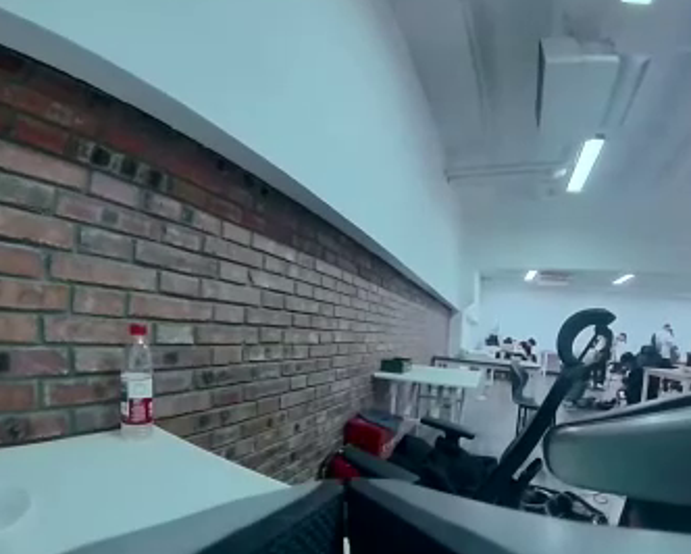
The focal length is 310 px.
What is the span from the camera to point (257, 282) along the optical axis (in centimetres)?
96.9

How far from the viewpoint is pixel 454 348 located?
4223mm

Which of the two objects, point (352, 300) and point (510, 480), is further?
point (352, 300)

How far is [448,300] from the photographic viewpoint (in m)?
3.465

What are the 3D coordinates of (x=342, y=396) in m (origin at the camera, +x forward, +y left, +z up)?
(1.449, 0.013, -0.580)

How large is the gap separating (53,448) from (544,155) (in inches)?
157.04

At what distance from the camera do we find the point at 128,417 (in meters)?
0.484

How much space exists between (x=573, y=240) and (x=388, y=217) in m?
3.543

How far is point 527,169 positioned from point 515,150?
0.329 metres

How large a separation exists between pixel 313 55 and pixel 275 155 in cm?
49.0

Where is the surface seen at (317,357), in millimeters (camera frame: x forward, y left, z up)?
(1262, 116, -330)

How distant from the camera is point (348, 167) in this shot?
1240mm

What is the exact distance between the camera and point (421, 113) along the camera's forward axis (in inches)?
98.25

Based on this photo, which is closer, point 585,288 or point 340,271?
point 340,271

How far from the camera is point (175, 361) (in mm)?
683

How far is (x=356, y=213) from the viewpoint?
1.296 m

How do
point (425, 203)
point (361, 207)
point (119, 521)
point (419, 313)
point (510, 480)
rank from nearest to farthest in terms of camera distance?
1. point (119, 521)
2. point (510, 480)
3. point (361, 207)
4. point (425, 203)
5. point (419, 313)

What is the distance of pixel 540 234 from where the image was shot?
13.122 feet

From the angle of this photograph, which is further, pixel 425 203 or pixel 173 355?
pixel 425 203

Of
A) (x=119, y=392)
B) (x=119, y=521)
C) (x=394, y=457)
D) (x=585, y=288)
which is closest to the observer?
(x=119, y=521)

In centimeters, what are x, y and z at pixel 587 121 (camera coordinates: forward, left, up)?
(218.6, -197.9, 135.1)

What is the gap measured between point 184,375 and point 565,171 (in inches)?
152.52

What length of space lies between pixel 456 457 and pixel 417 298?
178.0 centimetres
